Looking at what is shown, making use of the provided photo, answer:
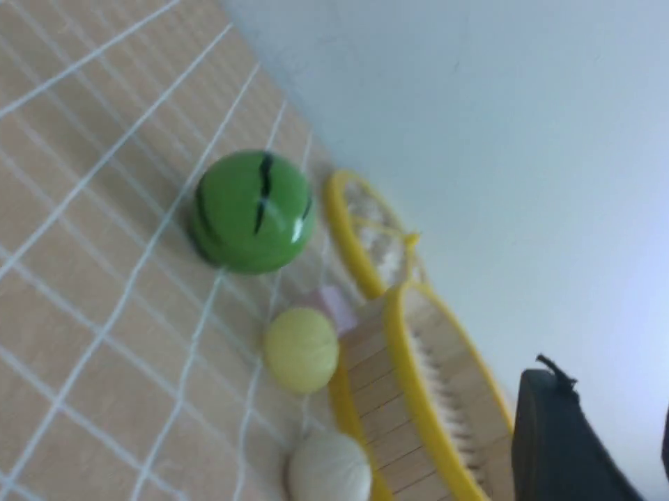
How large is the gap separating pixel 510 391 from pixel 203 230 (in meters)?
0.619

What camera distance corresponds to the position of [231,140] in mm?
524

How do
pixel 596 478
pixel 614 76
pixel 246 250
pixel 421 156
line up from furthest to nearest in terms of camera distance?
pixel 421 156
pixel 614 76
pixel 246 250
pixel 596 478

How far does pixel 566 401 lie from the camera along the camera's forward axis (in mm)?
99

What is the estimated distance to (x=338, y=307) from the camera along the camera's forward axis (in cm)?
43.8

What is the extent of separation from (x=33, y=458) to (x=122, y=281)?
106mm

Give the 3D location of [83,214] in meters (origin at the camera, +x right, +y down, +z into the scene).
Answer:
(-0.122, -0.017, 0.317)

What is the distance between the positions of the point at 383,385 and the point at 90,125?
9.48 inches

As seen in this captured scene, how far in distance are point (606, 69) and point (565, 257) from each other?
22.8 cm

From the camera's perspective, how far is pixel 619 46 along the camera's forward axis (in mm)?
623

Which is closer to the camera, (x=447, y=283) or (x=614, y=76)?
(x=614, y=76)

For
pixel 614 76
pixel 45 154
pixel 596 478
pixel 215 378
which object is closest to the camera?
pixel 596 478

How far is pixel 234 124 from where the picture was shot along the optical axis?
54.8 centimetres

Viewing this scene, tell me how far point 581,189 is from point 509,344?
23.7 centimetres

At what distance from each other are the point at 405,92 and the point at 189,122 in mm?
287

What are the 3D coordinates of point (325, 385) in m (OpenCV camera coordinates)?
(-0.006, 0.095, 0.441)

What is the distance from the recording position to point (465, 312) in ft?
2.662

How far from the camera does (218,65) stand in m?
0.587

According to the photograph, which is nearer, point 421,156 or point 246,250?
point 246,250

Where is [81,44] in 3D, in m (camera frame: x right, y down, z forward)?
(-0.153, -0.126, 0.397)

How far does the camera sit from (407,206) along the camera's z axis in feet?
2.452

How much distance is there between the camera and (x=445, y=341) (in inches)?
22.73
